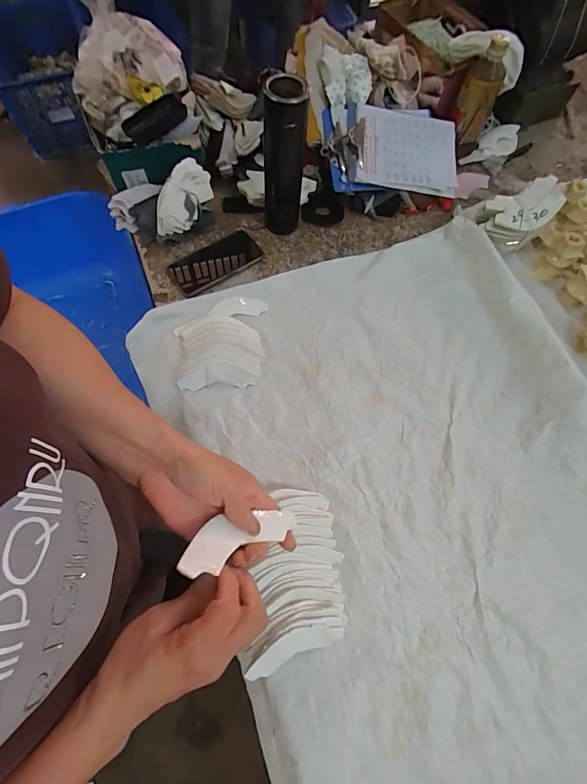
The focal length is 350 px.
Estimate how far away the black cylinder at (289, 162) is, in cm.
57.7
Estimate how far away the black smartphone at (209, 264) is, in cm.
63.0
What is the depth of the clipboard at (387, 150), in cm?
67.8
